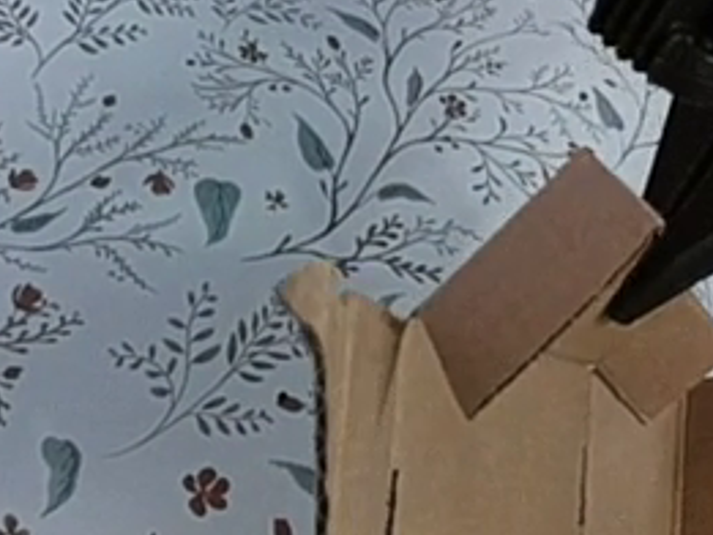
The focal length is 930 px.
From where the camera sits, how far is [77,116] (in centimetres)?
37.4

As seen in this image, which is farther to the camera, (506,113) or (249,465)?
(506,113)

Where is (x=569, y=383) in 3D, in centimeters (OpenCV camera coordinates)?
(7.4, 4.1, 31.9)

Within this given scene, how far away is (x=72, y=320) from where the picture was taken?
32.2 centimetres

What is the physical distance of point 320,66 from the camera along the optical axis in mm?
445

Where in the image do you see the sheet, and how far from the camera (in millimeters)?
(550, 498), 307 millimeters

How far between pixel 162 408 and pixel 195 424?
0.013 m

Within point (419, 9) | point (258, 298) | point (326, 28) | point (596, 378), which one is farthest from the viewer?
point (419, 9)

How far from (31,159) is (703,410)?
0.922ft

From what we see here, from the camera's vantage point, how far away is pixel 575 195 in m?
0.230

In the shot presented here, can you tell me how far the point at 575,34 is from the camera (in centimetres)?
54.7

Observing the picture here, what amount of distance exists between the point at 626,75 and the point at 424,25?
14.0 cm

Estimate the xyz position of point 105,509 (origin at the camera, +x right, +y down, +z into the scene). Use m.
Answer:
(-0.081, 0.080, 0.291)

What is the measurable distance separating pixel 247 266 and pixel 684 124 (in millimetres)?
179

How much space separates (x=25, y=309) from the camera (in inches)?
12.53

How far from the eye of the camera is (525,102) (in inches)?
19.31

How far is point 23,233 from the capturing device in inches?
13.14

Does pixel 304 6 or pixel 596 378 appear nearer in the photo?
pixel 596 378
